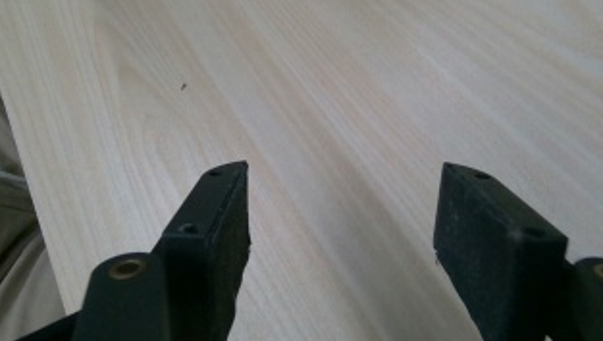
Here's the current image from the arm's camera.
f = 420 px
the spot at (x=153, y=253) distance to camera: 2.8 inches
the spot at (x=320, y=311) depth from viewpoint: 6.0 inches
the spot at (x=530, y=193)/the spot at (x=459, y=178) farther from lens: the spot at (x=530, y=193)
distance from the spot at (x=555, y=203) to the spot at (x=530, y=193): 0.3 inches
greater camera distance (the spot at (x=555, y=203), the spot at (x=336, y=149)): the spot at (x=336, y=149)
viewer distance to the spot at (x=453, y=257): 3.6 inches
